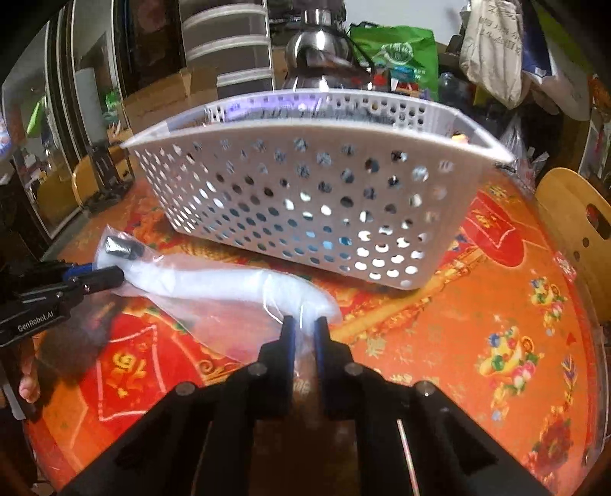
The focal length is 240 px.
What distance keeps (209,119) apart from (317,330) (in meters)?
0.285

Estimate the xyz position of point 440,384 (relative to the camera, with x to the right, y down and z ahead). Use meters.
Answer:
(0.089, 0.079, 0.118)

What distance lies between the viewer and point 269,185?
12.6 centimetres

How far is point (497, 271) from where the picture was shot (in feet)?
0.572

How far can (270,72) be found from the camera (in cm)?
45.7

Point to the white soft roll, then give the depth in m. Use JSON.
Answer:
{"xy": [214, 280], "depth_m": 0.153}

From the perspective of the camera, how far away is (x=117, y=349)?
14.6cm

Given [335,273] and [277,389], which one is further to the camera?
[335,273]

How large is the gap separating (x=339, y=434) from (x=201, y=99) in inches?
21.95

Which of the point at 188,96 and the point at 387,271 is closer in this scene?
the point at 387,271

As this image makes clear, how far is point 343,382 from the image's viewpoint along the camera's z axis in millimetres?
75

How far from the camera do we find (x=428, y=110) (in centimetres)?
19.7

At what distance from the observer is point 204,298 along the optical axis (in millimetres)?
151

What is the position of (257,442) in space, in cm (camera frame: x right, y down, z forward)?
(-2.6, 10.5, 10.5)

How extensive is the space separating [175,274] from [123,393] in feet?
0.359

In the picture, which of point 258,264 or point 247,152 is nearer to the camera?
point 247,152

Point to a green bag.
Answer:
[396, 54]

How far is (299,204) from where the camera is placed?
0.130 meters

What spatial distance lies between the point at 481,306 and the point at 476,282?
0.027m
